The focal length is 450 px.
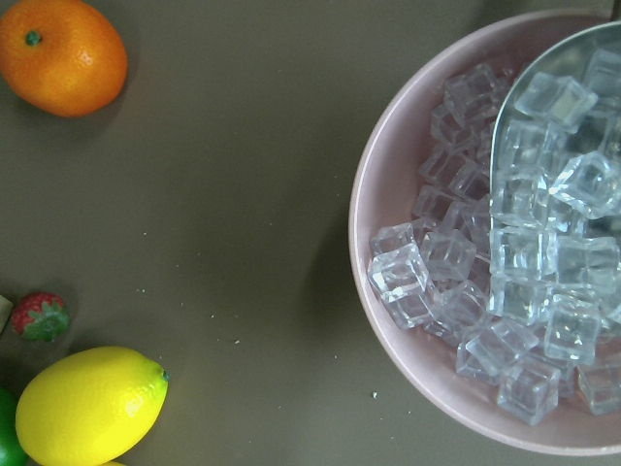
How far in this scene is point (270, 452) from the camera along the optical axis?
0.305 meters

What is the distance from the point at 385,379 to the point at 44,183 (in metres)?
0.275

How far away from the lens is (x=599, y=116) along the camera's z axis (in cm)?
21.4

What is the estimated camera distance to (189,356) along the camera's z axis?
1.017 feet

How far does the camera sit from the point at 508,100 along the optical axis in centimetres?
20.5

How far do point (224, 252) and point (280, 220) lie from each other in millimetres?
45

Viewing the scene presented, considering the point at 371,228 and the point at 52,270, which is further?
the point at 52,270

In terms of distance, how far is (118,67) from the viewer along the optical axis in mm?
292

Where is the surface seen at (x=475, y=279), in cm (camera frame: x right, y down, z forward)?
(8.8, 2.6, 24.2)

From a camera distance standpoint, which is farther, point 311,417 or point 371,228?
point 311,417

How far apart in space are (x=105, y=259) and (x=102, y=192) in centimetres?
4.7

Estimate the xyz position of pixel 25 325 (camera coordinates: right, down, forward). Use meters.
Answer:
(-0.184, 0.061, 0.289)

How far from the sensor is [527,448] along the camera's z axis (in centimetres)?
20.1

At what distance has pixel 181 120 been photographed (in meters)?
0.313

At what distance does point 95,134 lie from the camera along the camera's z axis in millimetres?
316

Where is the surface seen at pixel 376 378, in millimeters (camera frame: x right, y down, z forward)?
(44, 99, 302)

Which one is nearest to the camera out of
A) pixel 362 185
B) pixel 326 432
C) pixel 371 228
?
pixel 362 185

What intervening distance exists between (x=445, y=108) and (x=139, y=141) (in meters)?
0.206

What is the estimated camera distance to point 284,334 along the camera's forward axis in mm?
306

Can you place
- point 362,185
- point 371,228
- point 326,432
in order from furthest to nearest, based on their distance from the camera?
1. point 326,432
2. point 371,228
3. point 362,185

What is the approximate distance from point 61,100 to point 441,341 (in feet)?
0.889

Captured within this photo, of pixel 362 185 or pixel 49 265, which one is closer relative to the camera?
pixel 362 185

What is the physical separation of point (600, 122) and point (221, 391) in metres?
0.274
